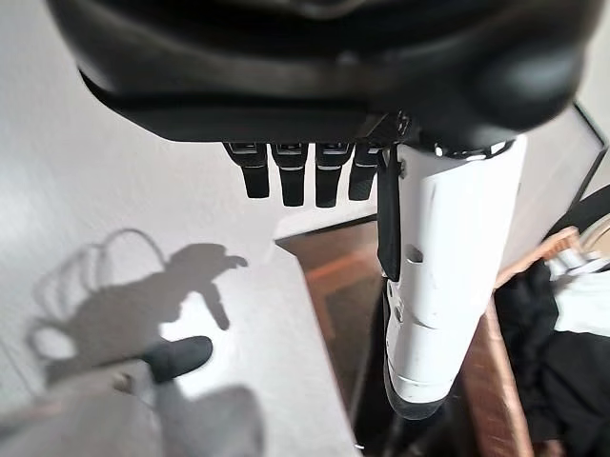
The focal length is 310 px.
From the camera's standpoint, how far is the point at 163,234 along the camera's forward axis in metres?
0.556

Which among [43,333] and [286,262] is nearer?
[43,333]

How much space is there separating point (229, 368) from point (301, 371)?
5.38 inches

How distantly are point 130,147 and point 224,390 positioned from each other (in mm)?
475

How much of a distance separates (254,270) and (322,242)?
0.161m

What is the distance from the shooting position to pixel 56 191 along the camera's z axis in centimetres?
51.0

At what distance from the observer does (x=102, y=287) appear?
500 millimetres

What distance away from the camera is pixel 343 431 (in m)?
0.593

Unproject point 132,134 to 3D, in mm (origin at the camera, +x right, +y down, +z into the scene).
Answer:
(-344, -171, 585)

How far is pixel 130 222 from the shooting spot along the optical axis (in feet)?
1.775

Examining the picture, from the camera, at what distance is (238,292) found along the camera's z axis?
57.9 centimetres

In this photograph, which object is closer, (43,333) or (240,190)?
(43,333)

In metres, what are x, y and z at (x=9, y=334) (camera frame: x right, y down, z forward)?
(-0.440, 0.160, 0.441)

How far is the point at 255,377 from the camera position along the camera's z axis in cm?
55.5

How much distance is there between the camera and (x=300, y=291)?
0.625 metres

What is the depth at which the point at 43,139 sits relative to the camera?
0.524 metres

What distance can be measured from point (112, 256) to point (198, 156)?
0.798 ft

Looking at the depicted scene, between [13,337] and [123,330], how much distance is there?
140 millimetres

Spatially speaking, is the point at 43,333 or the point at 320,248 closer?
the point at 43,333

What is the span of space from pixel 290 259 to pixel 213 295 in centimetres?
16.3

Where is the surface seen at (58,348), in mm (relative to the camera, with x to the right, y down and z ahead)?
(-381, 187, 459)
